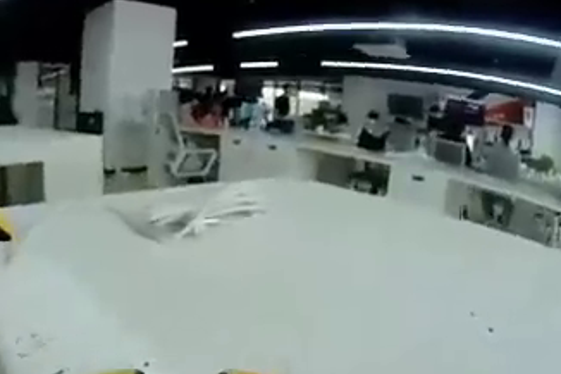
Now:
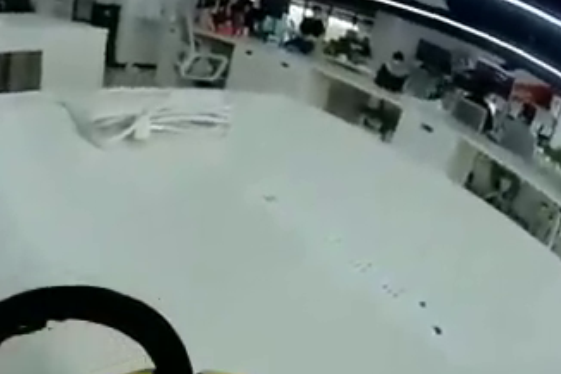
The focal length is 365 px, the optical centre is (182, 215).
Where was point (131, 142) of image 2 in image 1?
[190, 237]
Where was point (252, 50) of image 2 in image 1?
[238, 139]
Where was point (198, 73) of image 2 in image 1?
[189, 169]
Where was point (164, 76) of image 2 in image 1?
[155, 178]
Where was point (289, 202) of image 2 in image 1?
[341, 266]
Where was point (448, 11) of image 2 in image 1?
[410, 58]
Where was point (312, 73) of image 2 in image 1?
[298, 150]
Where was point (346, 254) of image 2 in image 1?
[401, 295]
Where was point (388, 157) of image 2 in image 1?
[398, 212]
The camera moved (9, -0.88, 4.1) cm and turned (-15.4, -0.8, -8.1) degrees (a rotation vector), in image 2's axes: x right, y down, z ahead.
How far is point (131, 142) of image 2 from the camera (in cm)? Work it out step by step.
Same point in image 1: (190, 237)
Lens distortion: small
Without the rotation = (190, 237) rotated by (15.4, 0.8, 8.1) degrees = (199, 139)
Disparity in x = 199 - 131 = 68 px
Pixels from centre = 199 - 182 = 17 px
Depth = (focal length * move right - pixels from centre * move ahead) / disparity = (365 * 9 - 17 * 4.1) / 68 = (3285 - 69.7) / 68 = 3215.3 / 68 = 47.3 cm
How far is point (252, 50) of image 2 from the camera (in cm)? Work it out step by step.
Same point in image 1: (238, 139)
Lens distortion: too large to triangulate
Estimated depth ≈ 262.0 cm
